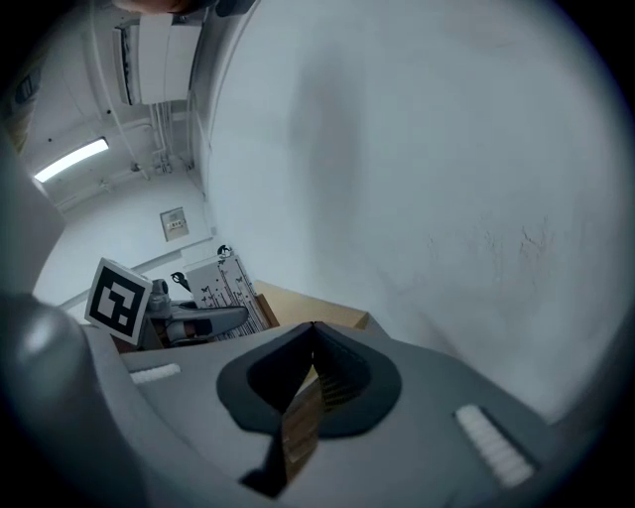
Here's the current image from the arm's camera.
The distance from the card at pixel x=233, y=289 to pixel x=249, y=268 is 111 centimeters.
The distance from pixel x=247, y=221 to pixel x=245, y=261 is 52 centimeters.
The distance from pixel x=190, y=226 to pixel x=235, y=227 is 206 centimeters.
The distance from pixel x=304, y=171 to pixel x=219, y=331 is 38 centimeters.
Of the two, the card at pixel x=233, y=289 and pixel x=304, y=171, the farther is pixel x=304, y=171.
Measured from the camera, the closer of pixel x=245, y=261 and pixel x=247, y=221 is pixel x=247, y=221.
